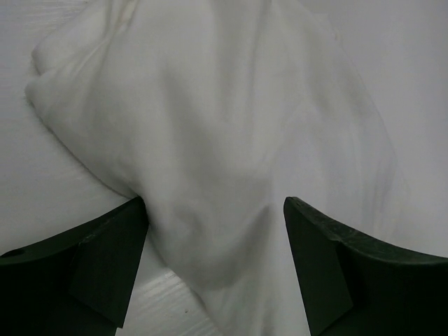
How far back from the lens is the white cloth at (230, 126)? Tell me briefly.
Answer:
Depth: 0.152 metres.
How far is the white cloth at (230, 126) displaced sideways from the gripper fingers? Tell me briefly.
Answer:
My estimate is 0.009 metres right.
